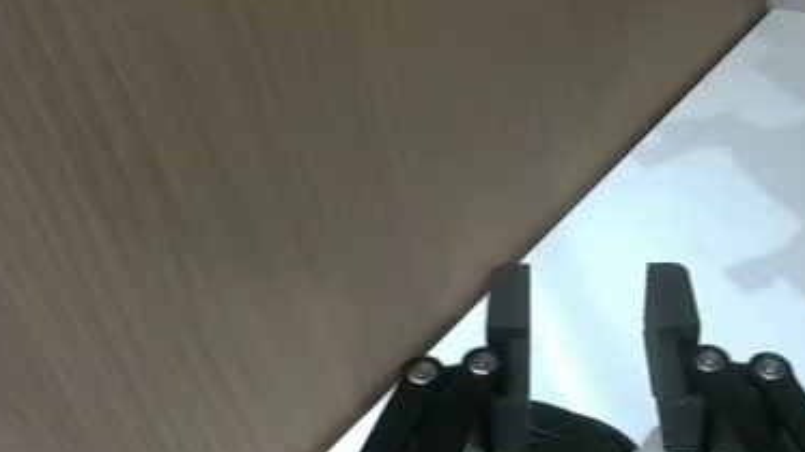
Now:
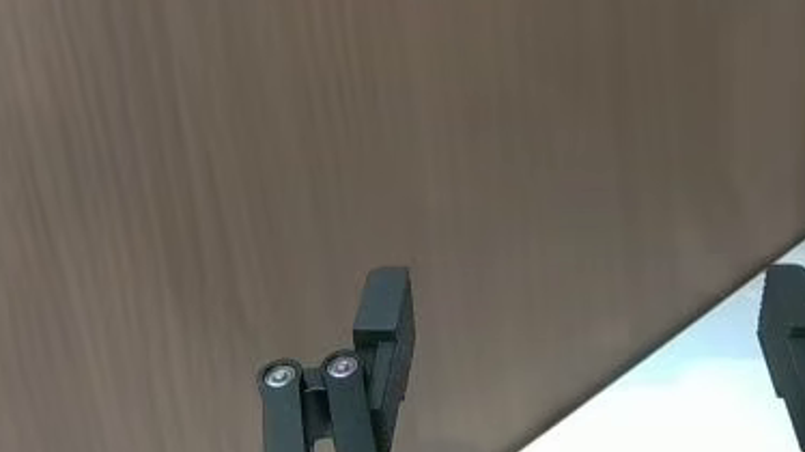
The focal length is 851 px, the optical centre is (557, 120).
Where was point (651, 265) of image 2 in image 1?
[606, 78]
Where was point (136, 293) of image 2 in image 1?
[49, 218]
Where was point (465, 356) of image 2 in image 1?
[428, 206]
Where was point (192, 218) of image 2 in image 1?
[95, 123]
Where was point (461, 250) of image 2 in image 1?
[408, 100]
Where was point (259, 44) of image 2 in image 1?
out of view
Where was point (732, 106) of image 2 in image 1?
out of view
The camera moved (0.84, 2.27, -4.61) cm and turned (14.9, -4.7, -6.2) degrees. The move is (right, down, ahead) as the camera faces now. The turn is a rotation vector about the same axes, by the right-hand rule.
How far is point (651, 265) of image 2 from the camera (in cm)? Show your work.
Same point in image 1: (606, 78)
Lens distortion: small
Without the rotation = (606, 78) rotated by (-14.9, 4.7, 6.2) degrees = (671, 312)
Shift in y = 312 - 265 = 47 px
Pixels from centre = 312 - 120 = 192 px
Depth = (focal length * move down - pixels from centre * move ahead) / shift = (851 * 2.27 - 192 * (-4.61)) / 47 = (1931.77 - (-885.12)) / 47 = 2816.89 / 47 = 59.9 cm
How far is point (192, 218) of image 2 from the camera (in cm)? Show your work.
Same point in image 1: (95, 123)
Lens distortion: small
Without the rotation = (95, 123) rotated by (-14.9, 4.7, 6.2) degrees = (161, 298)
Shift in y = 298 - 218 = 80 px
Pixels from centre = 298 - 120 = 178 px
Depth = (focal length * move down - pixels from centre * move ahead) / shift = (851 * 2.27 - 178 * (-4.61)) / 80 = (1931.77 - (-820.58)) / 80 = 2752.35 / 80 = 34.4 cm
